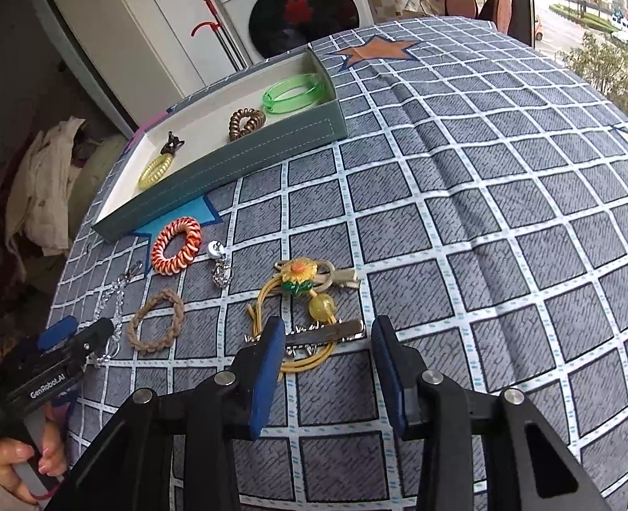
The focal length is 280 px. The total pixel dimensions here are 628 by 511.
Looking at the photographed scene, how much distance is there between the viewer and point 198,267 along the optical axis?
0.632 feet

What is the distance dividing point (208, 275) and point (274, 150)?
10.9 centimetres

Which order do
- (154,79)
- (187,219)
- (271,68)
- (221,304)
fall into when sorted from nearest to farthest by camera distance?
1. (221,304)
2. (187,219)
3. (271,68)
4. (154,79)

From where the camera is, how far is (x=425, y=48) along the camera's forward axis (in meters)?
0.283

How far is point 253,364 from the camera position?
0.082m

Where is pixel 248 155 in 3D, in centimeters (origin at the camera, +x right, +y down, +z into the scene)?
(-5.3, -8.1, 21.4)

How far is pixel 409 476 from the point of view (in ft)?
0.283

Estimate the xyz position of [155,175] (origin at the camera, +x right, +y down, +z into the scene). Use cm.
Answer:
(-19.0, -9.4, 28.9)

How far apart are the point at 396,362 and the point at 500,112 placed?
0.731 feet

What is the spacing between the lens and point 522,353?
3.74 inches

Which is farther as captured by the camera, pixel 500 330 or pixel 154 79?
pixel 154 79

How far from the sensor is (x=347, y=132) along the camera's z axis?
0.209 metres

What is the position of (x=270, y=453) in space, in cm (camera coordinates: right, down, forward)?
(-2.2, 9.5, 11.0)

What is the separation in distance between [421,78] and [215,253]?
0.855 ft

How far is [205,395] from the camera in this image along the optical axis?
64 mm

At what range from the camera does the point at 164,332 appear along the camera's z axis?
17.3cm

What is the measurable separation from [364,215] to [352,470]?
0.138m

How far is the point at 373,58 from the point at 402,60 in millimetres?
43

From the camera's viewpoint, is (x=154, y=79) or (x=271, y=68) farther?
(x=154, y=79)

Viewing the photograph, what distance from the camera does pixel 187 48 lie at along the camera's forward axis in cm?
96.2

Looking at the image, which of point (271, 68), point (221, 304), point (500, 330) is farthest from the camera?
point (271, 68)

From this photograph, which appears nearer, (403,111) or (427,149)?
(427,149)

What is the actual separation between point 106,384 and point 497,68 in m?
0.490
